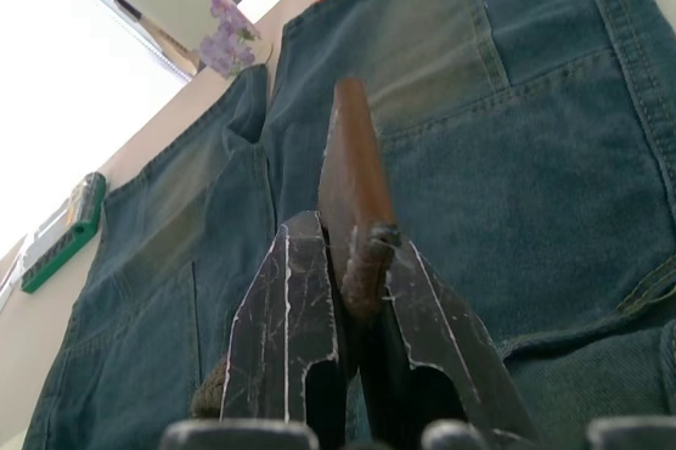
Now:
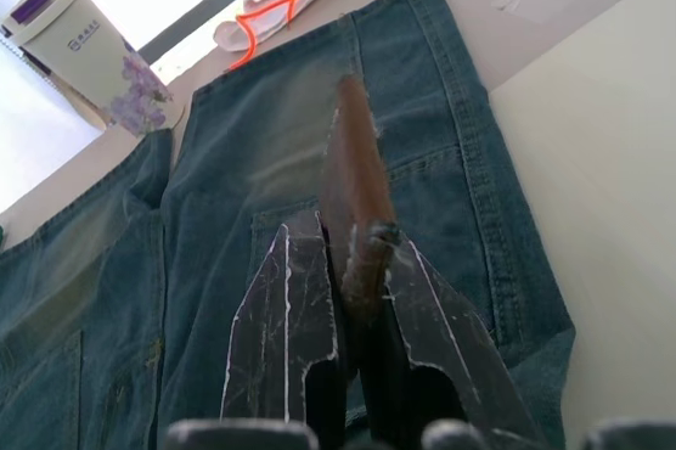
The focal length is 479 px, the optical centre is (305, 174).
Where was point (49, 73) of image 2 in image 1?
[139, 17]
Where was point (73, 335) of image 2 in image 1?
[185, 267]
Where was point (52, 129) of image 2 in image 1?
[144, 78]
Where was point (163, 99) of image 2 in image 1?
[251, 37]
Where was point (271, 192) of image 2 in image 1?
[381, 118]
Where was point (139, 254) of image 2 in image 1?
[244, 188]
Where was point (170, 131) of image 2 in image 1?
[264, 66]
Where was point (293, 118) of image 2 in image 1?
[398, 40]
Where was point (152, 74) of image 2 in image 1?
[239, 12]
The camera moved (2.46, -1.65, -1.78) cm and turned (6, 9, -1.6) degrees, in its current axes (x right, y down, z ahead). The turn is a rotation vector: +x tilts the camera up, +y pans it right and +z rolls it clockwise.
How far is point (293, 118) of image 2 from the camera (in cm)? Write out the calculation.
Same point in image 1: (398, 40)
Lens distortion: small
Corrected for the turn = (398, 40) rotated by (-6, -9, 1.6) degrees = (323, 96)
Shift in x = 323 - 293 = 30 px
Pixels from centre = 323 - 305 = 18 px
Depth = (focal length × move right - pixels from centre × move ahead) / shift = (479 × 2.46 - 18 × (-1.78)) / 30 = (1178.34 - (-32.04)) / 30 = 1210.38 / 30 = 40.3 cm
